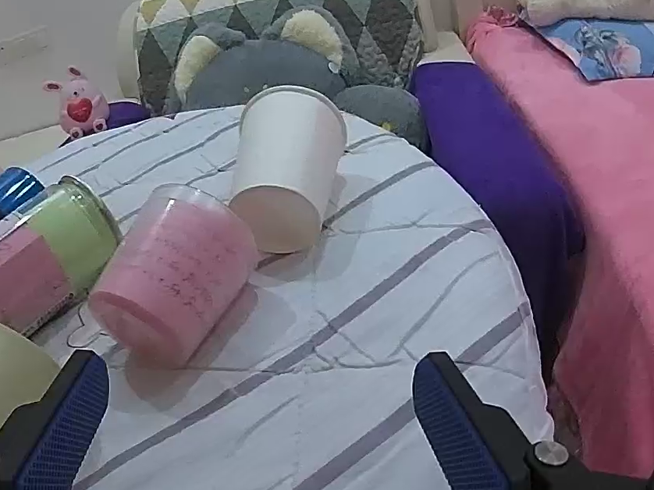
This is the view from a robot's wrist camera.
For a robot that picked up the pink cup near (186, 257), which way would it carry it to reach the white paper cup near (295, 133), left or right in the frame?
right
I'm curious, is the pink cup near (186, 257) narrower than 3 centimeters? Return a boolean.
false
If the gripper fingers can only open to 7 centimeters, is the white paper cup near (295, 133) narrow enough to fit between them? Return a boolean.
true
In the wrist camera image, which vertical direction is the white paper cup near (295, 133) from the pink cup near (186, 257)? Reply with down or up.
up
